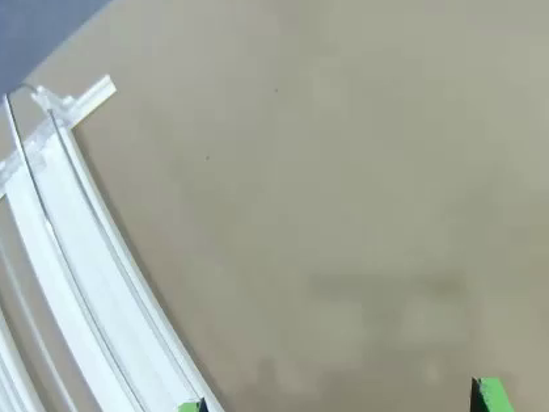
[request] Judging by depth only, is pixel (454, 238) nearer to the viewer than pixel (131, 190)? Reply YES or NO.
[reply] YES.
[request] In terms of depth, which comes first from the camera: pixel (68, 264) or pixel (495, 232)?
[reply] pixel (495, 232)
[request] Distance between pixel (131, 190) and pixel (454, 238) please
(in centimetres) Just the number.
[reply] 19.2
